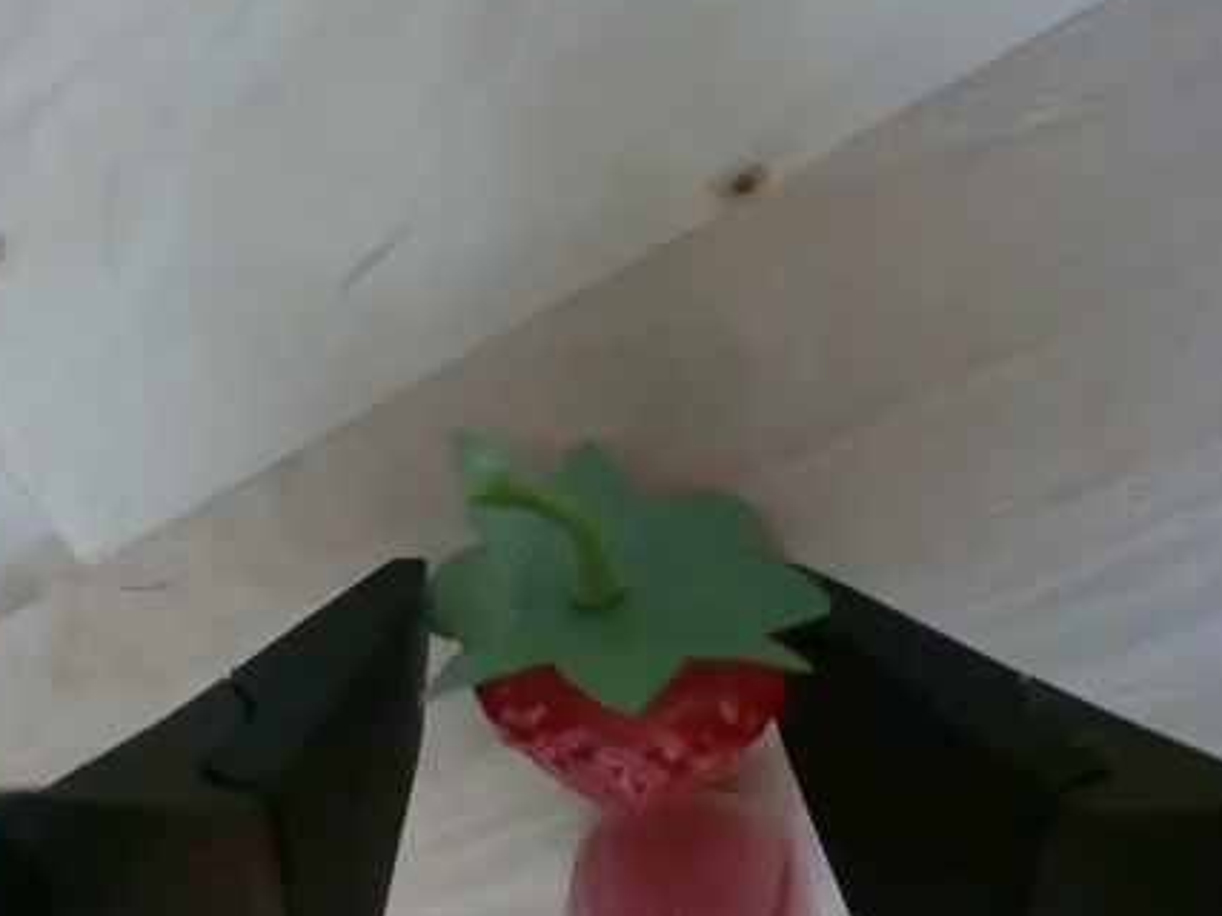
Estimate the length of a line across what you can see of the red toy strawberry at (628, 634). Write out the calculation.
Real size ≈ 3.9 cm
Edge pixels: (442, 565), (783, 692)
Size in pixels = sqrt((783 - 442)^2 + (692 - 565)^2) = 364 px
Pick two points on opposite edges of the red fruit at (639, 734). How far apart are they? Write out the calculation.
Real size ≈ 2.6 cm
Edge pixels: (503, 740), (761, 730)
Size in pixels = sqrt((761 - 503)^2 + (740 - 730)^2) = 258 px
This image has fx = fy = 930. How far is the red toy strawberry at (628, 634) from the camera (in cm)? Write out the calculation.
Distance from the camera = focal length * real size / size in pixels = 930 * 3.9 / 364 = 10.0 cm
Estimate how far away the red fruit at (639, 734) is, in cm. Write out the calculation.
Distance from the camera = focal length * real size / size in pixels = 930 * 2.6 / 258 = 9.4 cm
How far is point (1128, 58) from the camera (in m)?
0.09
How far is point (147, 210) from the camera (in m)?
0.10
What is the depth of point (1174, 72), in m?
0.09
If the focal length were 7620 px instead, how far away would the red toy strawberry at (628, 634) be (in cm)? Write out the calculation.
Distance from the camera = focal length * real size / size in pixels = 7620 * 3.9 / 364 = 81.6 cm
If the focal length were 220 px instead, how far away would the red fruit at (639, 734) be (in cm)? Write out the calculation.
Distance from the camera = focal length * real size / size in pixels = 220 * 2.6 / 258 = 2.2 cm
